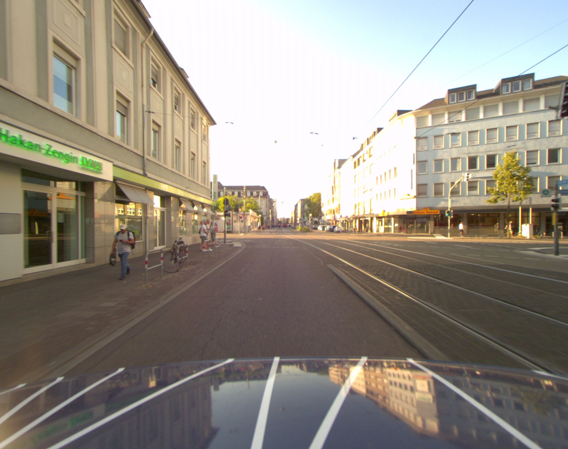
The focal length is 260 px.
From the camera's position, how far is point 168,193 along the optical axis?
14.0 metres

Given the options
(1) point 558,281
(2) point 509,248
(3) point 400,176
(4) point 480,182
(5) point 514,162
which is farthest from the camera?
(3) point 400,176

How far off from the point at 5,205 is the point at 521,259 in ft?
62.4

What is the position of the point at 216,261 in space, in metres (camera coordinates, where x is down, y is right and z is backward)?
(1.69, -3.09, -11.68)

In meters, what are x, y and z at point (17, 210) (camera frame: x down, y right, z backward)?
(-0.35, -6.77, -6.37)

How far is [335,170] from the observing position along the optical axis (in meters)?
77.1

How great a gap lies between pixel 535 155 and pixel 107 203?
41.4 meters

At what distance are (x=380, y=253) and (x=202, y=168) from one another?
15.6 metres

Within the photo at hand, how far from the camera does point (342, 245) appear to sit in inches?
738

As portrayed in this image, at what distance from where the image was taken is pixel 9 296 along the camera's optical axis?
5.77 meters

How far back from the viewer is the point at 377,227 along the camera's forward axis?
46.0 metres

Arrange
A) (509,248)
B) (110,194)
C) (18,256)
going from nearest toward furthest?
1. (18,256)
2. (110,194)
3. (509,248)

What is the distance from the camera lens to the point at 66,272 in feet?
26.0

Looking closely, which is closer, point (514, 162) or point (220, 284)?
point (220, 284)

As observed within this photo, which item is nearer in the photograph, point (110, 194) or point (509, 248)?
point (110, 194)

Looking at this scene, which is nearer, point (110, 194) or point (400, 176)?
point (110, 194)

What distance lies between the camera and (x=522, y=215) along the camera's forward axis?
34244 millimetres

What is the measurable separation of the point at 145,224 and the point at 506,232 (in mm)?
36355

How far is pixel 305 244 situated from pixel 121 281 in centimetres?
1392

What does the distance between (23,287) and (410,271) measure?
36.6 feet

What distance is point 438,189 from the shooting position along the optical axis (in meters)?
34.0

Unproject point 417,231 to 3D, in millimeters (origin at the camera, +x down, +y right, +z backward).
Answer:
(1178, 20977, -41570)

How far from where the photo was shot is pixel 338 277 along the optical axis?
24.4 feet
